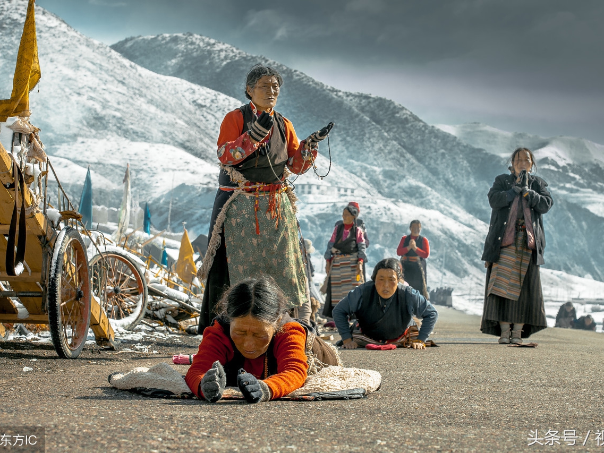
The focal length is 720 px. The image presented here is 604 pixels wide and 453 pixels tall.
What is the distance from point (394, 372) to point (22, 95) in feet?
8.30

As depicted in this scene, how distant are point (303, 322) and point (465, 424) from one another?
1030 millimetres

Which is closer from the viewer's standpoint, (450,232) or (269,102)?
(269,102)

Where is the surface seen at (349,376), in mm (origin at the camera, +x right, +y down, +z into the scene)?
(217, 681, 3258)

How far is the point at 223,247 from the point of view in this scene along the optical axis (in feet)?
14.6

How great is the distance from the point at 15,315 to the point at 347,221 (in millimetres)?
5015

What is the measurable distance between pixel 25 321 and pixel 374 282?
8.46 feet

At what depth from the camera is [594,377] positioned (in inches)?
156

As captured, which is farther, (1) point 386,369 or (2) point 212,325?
(1) point 386,369

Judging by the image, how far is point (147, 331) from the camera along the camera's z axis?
684 cm

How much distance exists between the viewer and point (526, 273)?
6.56 m

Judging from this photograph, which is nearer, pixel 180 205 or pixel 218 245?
pixel 218 245

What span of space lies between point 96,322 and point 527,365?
9.35 ft

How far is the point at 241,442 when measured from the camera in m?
1.98

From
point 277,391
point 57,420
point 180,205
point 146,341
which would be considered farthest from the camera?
point 180,205

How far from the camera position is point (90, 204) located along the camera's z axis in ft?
48.8

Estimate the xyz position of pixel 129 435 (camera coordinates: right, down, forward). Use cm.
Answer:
(-48, 58, 199)

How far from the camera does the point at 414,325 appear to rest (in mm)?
5814

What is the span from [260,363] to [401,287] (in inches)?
111

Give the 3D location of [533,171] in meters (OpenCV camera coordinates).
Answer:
(2.23, -0.53, 6.85)

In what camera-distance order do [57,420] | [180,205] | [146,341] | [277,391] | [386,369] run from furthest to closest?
[180,205] → [146,341] → [386,369] → [277,391] → [57,420]

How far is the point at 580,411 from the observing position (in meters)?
2.72

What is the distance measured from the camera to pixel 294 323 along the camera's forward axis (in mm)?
3105
